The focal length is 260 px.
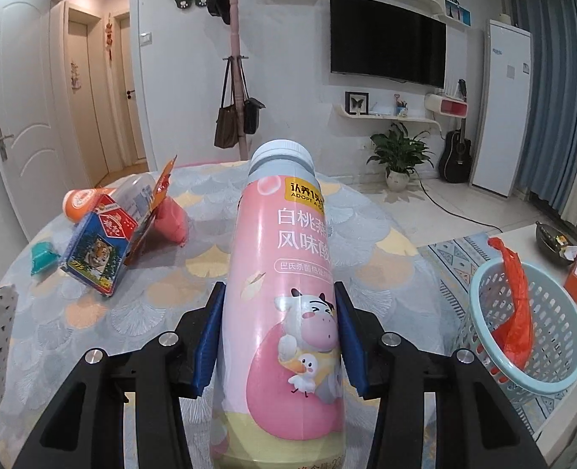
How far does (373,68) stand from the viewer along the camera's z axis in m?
1.520

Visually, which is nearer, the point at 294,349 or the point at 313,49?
the point at 294,349

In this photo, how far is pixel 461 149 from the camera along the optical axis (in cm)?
201.6

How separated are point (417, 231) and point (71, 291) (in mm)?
1701

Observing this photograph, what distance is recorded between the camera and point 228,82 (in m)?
1.319

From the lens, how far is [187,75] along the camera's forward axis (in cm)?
136.5

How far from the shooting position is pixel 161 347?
69 mm

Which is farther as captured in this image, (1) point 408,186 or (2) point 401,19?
(1) point 408,186

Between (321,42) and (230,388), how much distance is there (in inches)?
75.35

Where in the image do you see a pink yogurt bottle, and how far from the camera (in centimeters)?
(281, 291), 9.0 centimeters

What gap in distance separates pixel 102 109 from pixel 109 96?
0.584 feet

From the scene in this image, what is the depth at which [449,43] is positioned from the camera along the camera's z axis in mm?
1484

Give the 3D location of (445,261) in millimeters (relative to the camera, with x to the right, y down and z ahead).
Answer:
(502, 88, 719)

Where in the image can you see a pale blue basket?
(534, 332)

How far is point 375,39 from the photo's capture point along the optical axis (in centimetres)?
138.4

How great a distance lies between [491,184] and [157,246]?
2.787 m

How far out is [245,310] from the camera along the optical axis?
8.9 cm

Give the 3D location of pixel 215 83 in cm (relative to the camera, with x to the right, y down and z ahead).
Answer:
(-47.2, -98.1, 144.1)

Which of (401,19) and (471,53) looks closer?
(401,19)
